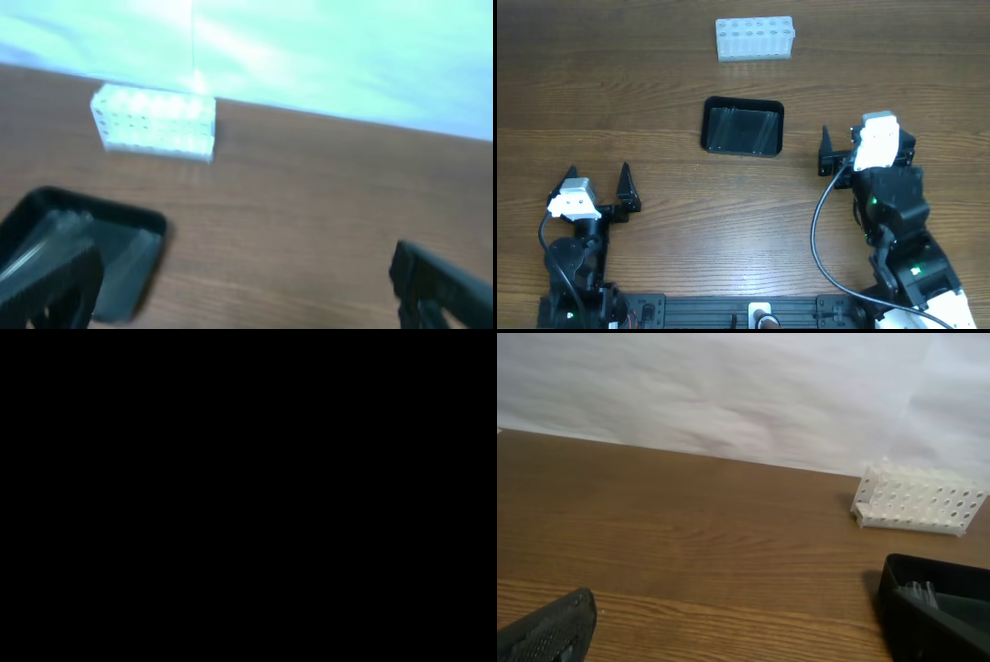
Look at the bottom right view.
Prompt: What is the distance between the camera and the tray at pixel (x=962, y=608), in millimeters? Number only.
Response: 342

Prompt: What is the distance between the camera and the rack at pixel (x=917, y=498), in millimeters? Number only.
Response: 448

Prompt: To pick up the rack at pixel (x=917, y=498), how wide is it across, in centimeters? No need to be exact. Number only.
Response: 10

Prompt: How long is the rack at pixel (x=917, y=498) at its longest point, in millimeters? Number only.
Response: 186

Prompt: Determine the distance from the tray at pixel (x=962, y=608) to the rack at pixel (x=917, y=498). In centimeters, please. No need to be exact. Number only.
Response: 17

